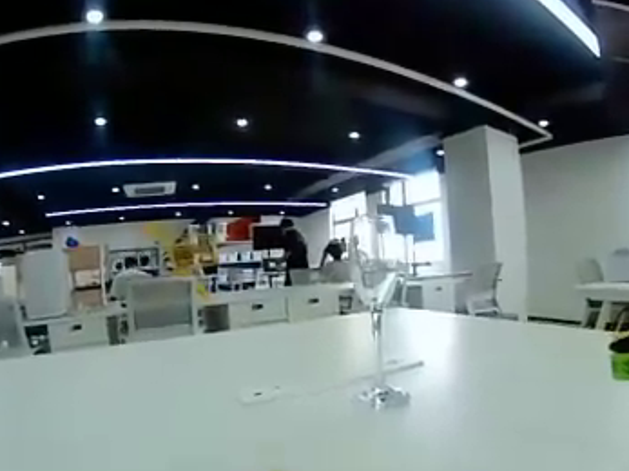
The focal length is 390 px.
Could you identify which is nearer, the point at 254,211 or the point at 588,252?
the point at 588,252

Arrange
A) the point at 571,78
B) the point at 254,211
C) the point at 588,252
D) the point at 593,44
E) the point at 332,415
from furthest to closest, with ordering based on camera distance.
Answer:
the point at 254,211 → the point at 588,252 → the point at 571,78 → the point at 593,44 → the point at 332,415

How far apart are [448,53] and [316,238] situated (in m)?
3.79

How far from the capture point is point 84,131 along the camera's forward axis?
385.0 centimetres

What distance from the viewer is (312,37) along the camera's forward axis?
2559mm

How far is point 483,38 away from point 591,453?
10.878 ft

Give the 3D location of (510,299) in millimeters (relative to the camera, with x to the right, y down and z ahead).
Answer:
(2329, 715, 4123)

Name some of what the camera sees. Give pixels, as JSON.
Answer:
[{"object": "wide white glossy table", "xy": [37, 457]}]

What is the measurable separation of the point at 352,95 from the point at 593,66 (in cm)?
249.3

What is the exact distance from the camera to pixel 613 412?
296 mm

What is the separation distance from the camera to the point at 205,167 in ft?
18.08

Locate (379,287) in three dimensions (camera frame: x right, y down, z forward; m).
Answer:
(0.075, 0.059, 0.435)

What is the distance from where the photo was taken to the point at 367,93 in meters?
3.91

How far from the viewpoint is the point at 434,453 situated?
289 mm

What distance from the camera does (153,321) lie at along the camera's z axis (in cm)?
210.8

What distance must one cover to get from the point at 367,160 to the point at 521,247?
2.71 m

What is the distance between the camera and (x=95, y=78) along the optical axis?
9.717 feet

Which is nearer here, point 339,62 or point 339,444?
point 339,444
